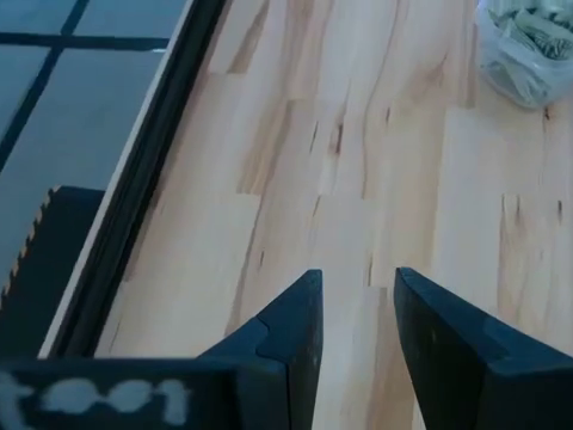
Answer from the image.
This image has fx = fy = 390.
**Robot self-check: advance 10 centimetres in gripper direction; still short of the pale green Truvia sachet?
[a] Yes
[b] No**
a

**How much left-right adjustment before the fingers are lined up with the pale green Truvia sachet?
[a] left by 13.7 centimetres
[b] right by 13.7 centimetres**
b

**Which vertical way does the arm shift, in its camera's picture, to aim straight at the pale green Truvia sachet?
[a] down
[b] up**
b

